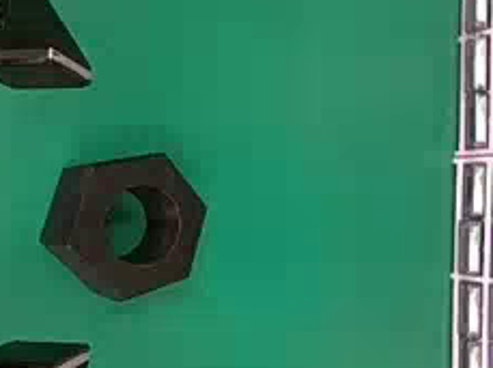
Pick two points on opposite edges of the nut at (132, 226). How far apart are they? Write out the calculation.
Real size ~ 9.2 cm
Edge pixels: (52, 205), (197, 243)
Size in pixels = sqrt((197 - 52)**2 + (243 - 205)**2) = 150 px
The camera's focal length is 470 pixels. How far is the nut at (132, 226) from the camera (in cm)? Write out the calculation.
Distance from the camera = focal length * real size / size in pixels = 470 * 9.2 / 150 = 28.8 cm
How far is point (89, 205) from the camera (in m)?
0.268
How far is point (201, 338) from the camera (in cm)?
37.1
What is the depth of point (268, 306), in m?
0.419
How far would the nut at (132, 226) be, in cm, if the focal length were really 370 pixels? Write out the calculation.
Distance from the camera = focal length * real size / size in pixels = 370 * 9.2 / 150 = 22.7 cm
